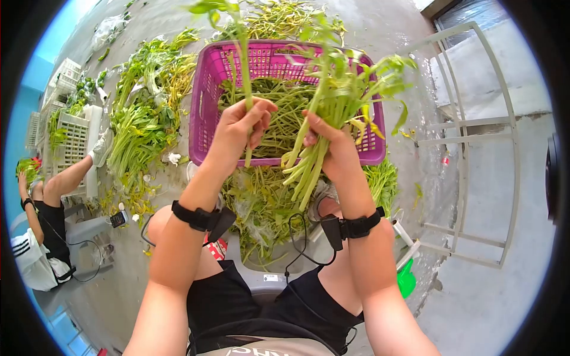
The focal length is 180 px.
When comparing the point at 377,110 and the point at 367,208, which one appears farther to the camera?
the point at 377,110

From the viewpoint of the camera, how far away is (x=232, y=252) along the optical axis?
2.240 ft

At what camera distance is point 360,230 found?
0.952 ft

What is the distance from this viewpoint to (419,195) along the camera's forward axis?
0.994 m

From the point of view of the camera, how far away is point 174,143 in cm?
82.2

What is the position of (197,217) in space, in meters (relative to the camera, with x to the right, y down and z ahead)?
(-0.135, 0.061, 0.261)

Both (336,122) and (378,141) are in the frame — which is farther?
(378,141)

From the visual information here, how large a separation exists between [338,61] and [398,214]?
1.033 m

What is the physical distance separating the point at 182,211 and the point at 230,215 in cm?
8.9

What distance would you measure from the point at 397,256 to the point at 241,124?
1274 mm

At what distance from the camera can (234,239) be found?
78.1 centimetres

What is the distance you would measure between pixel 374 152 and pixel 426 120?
907mm

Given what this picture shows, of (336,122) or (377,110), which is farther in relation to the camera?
(377,110)

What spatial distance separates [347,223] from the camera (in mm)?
310

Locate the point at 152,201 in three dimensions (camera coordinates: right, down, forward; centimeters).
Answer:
(-73.0, 12.8, 82.9)

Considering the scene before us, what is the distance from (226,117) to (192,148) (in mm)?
269

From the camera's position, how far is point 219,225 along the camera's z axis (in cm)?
30.4

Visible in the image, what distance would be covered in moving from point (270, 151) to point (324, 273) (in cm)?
54.9

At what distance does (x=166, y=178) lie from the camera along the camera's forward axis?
83.0 cm

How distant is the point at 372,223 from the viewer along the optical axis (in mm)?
291

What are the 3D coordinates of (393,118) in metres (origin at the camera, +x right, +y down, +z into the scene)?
(0.690, -0.378, 0.936)
